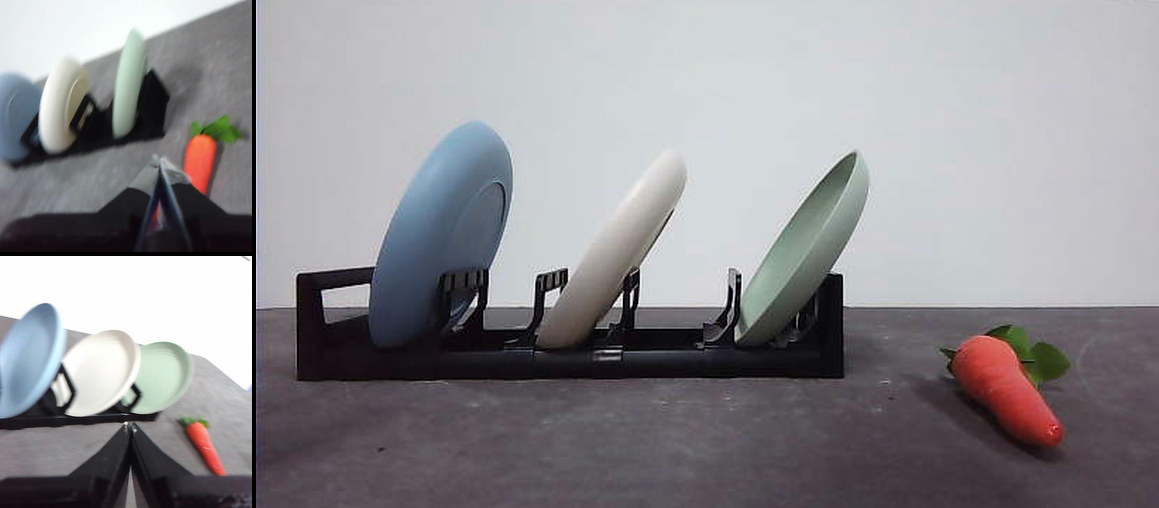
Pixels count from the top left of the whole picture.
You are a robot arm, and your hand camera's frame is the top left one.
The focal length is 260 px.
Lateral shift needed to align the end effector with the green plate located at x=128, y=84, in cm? left by 4.5 cm
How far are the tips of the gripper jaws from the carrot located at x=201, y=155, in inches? 9.0 in
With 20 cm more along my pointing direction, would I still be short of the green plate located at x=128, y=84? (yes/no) yes
